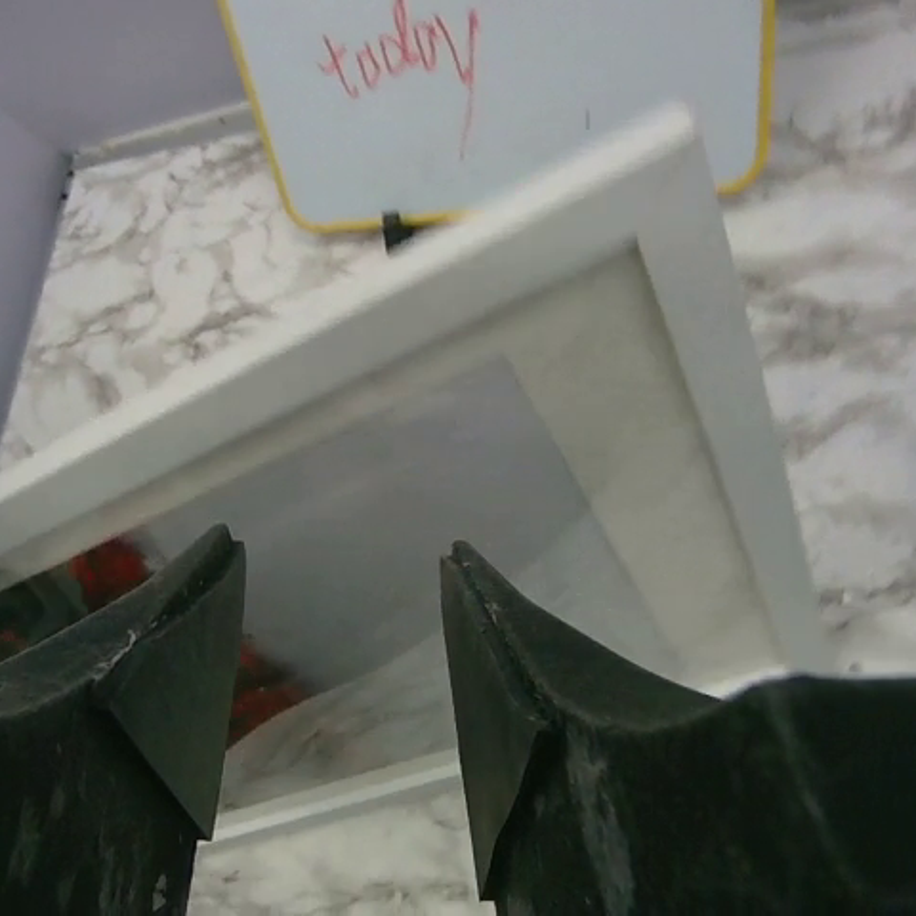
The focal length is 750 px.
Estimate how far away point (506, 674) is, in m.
0.09
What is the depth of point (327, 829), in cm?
49.6
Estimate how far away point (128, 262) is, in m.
0.75
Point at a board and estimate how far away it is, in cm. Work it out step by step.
Location: (411, 109)
Opposite edges: (254, 116), (768, 116)
Apparent size = 768 - 254 = 514 px
True size: about 35.3 cm
Distance from the camera = focal length * true size / apparent size = 750 * 35.3 / 514 = 51.5 cm
